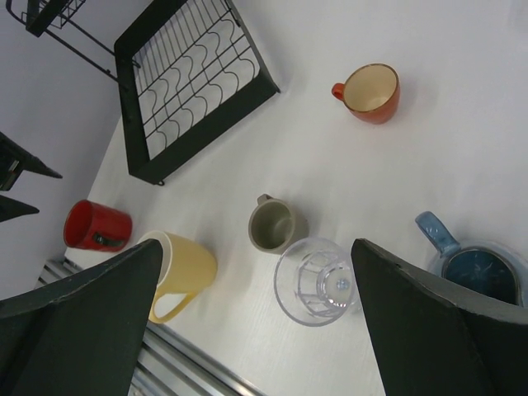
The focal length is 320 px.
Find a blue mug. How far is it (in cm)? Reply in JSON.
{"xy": [484, 267], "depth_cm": 25.3}
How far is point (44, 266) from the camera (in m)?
0.75
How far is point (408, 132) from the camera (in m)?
0.39
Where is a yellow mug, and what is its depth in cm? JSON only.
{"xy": [187, 271], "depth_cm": 42.5}
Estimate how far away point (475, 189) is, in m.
0.34
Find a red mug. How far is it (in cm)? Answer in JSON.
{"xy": [94, 226], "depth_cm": 55.4}
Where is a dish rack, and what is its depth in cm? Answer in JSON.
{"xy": [191, 76], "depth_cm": 62.1}
